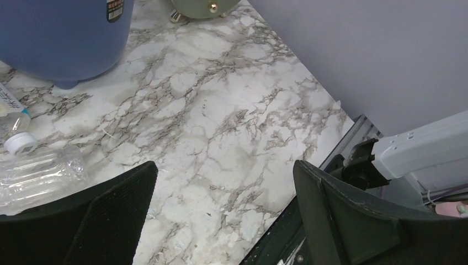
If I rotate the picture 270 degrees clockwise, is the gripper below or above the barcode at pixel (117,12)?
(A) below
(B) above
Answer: (B)
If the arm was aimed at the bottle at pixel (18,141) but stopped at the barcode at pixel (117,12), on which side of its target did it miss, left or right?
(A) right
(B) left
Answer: (A)
